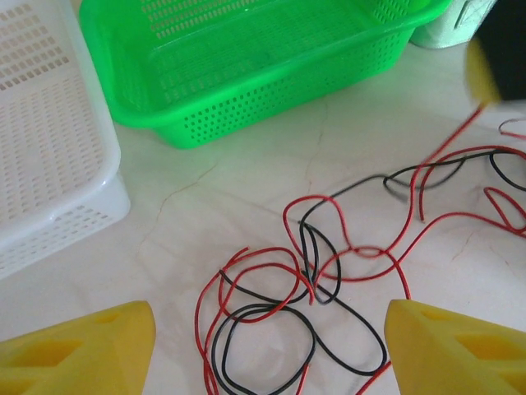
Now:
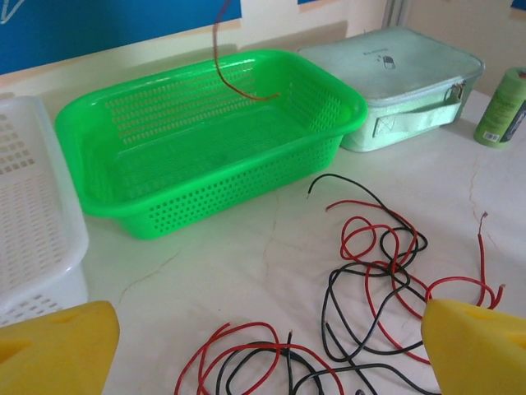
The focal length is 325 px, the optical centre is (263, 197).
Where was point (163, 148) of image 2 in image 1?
[200, 43]
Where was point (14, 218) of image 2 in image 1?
[57, 122]
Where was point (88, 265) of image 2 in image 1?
[129, 173]
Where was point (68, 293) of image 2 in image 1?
[109, 203]
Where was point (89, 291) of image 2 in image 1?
[130, 199]
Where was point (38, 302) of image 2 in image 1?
[81, 212]
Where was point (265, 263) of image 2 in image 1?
[308, 180]
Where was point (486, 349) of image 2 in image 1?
on the gripper
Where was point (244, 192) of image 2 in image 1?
[288, 99]
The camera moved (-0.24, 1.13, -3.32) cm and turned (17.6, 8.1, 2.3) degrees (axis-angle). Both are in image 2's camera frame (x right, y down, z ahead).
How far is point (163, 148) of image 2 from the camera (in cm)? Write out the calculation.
Match in image 1: (200, 43)
Lens distortion: small
Without the rotation = (200, 43) rotated by (-17.6, -8.1, -2.3) degrees = (154, 153)
Shift in x = 154 - 163 = -9 px, too small to triangulate
Depth by eye ~ 51.6 cm
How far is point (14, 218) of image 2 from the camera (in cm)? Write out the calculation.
Match in image 1: (57, 122)
Lens distortion: small
Without the rotation = (57, 122) rotated by (-17.6, -8.1, -2.3) degrees = (-10, 231)
Shift in x = -10 - 14 = -24 px
Pixels from centre = -10 - 263 = -273 px
Depth = (focal length * move right - pixels from centre * move ahead) / shift = (325 * (-0.24) - (-273) * (-3.32)) / (-24) = (-78 - 906.36) / (-24) = -984.36 / (-24) = 41.0 cm
